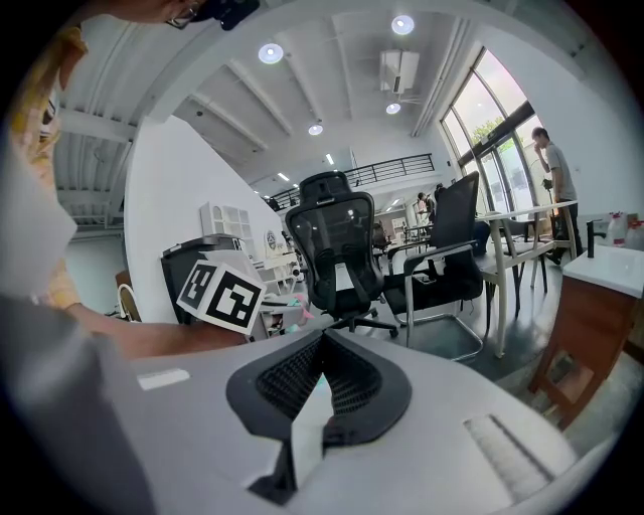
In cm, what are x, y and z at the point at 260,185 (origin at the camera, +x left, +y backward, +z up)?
(295.0, -635.1, 321.3)

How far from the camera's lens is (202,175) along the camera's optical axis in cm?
211.2

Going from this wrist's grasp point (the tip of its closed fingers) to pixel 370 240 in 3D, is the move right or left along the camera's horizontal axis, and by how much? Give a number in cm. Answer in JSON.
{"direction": "right", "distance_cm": 27.9}

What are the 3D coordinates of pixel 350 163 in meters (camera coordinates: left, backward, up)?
(-1.047, -5.370, 3.592)

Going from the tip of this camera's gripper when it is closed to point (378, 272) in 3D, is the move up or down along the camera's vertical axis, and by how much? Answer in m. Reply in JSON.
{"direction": "down", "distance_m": 0.052}

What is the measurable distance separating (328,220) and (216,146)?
7.041 metres

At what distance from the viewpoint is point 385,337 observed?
1.003 meters

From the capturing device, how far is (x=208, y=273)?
0.455 feet

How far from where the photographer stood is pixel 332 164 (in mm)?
5491

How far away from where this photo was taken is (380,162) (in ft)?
16.455

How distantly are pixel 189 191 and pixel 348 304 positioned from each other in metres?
2.822

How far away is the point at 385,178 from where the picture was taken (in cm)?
498.5

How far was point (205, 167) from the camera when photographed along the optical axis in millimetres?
2180

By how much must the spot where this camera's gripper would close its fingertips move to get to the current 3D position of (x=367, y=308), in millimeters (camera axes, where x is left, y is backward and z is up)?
(-265, -739, -261)

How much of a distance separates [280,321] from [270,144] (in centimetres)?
747.0

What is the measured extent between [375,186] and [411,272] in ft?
17.514

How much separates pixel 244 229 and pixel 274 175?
444.7 cm

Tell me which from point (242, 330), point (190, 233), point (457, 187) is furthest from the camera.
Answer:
point (190, 233)

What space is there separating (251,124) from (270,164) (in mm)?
1841

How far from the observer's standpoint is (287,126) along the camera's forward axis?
4771 millimetres

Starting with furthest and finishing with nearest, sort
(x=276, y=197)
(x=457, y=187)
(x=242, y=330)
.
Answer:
(x=276, y=197)
(x=457, y=187)
(x=242, y=330)

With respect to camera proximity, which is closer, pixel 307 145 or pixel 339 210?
pixel 339 210

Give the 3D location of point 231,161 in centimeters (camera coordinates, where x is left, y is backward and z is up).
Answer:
(401.8, -540.9, 409.3)

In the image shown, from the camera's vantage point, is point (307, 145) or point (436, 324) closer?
point (436, 324)

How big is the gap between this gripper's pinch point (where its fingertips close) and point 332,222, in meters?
0.764

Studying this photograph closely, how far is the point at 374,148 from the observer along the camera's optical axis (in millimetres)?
4905

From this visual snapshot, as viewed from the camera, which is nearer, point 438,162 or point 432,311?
point 432,311
